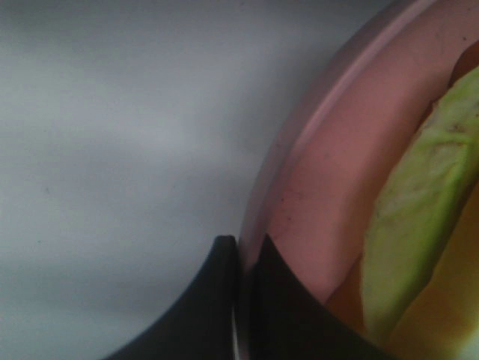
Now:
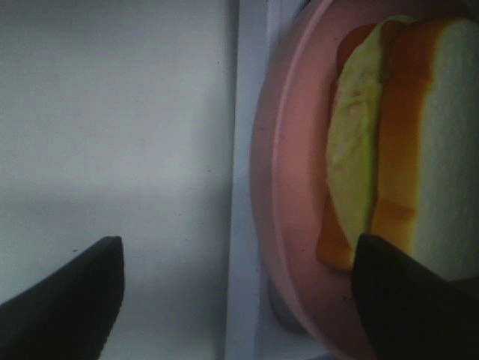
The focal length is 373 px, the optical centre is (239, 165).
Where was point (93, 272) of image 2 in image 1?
on the gripper
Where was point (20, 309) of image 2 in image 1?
on the gripper
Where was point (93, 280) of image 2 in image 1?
on the gripper
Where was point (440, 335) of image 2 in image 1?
on the gripper
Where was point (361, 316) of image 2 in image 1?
on the gripper
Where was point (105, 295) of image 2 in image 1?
on the gripper
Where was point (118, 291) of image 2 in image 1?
on the gripper
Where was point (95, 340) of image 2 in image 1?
on the gripper
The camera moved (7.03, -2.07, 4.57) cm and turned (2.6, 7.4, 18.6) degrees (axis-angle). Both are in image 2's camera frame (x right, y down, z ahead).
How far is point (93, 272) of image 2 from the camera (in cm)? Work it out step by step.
Match in image 1: it moves with the camera, so can't triangulate
Estimated depth ≈ 9.5 cm
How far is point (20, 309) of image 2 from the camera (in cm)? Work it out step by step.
Match in image 1: it moves with the camera, so can't triangulate
Estimated depth ≈ 7.6 cm
